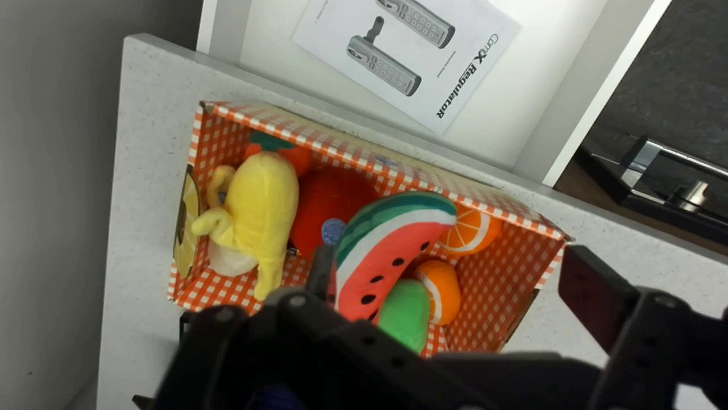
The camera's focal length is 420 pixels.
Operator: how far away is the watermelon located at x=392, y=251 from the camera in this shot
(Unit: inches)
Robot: That's 10.5 inches.
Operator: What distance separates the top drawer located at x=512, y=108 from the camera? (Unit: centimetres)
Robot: Around 50.5 centimetres.
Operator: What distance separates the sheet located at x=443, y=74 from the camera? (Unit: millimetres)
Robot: 493 millimetres.
